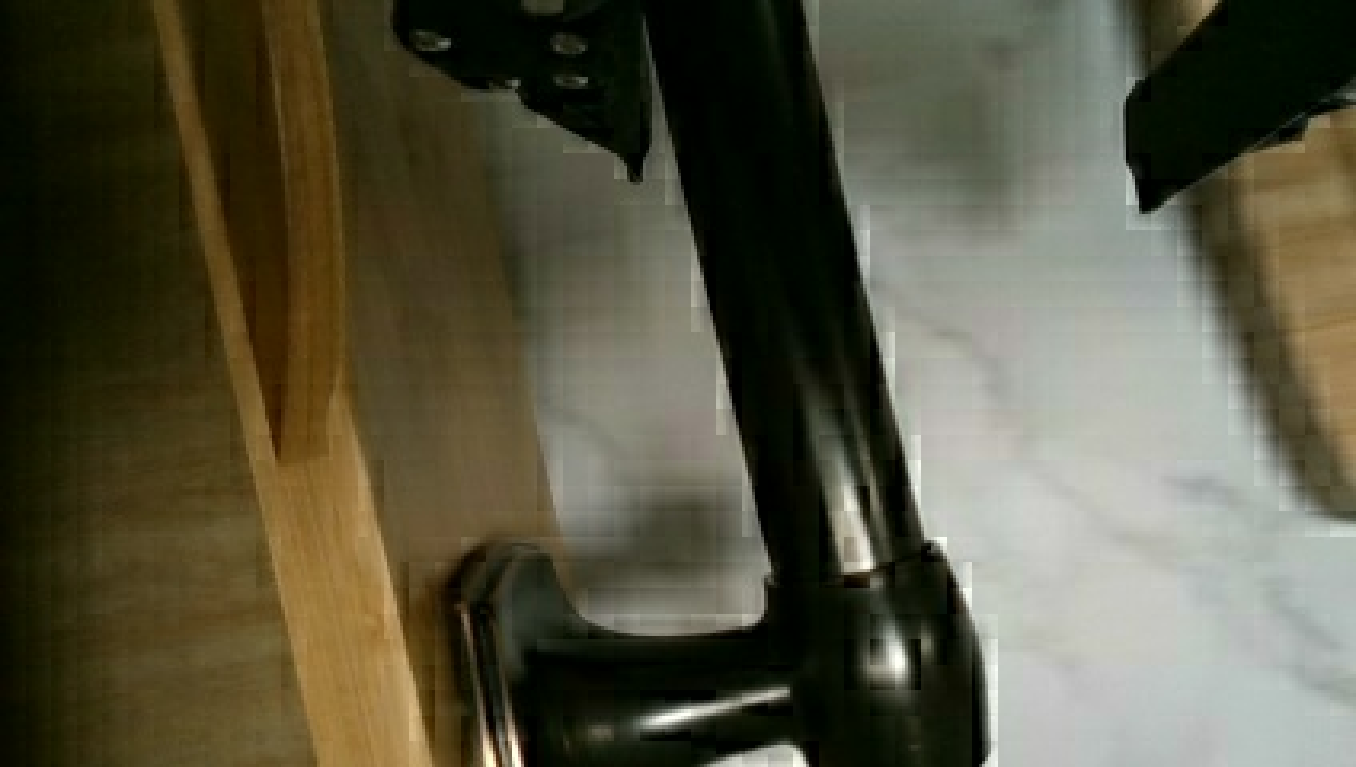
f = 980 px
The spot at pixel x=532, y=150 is 0 cm above the work surface.
